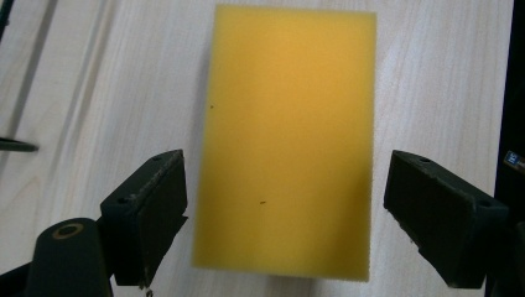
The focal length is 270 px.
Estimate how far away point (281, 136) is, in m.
0.107
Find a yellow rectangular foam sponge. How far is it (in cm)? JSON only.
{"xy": [282, 219], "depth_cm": 10.4}
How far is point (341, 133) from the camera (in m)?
0.107
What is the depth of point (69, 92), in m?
0.146
